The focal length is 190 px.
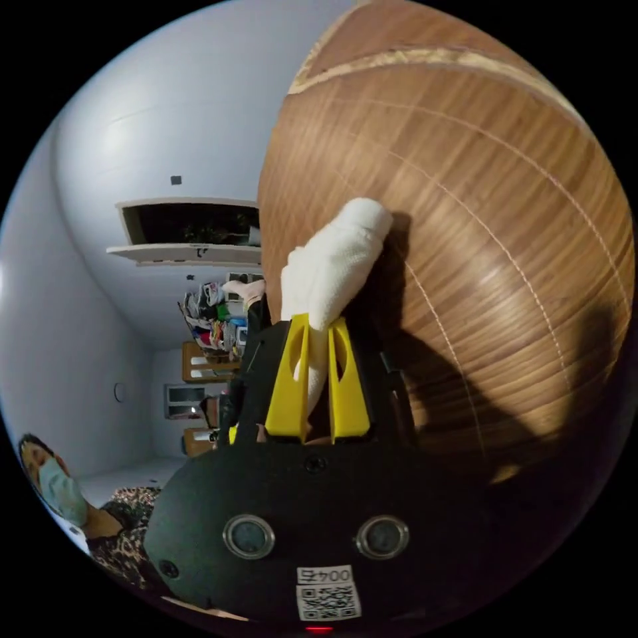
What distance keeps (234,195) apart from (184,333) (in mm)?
4341

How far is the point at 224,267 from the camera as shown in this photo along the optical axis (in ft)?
10.106

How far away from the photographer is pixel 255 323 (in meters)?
0.788

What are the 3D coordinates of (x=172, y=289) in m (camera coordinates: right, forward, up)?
(-3.091, 3.105, 0.690)

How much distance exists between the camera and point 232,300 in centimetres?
323.2

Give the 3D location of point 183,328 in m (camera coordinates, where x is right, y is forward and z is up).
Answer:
(-3.822, 4.352, -0.168)

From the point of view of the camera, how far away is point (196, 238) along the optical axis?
3079 millimetres

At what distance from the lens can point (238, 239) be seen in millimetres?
3909

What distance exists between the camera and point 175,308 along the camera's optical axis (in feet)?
11.748

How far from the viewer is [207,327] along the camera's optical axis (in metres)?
3.377

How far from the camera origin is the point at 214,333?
10.390ft

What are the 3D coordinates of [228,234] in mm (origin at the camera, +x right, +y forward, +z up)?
(-2119, 3674, 2007)

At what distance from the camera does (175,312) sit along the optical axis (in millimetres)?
3711
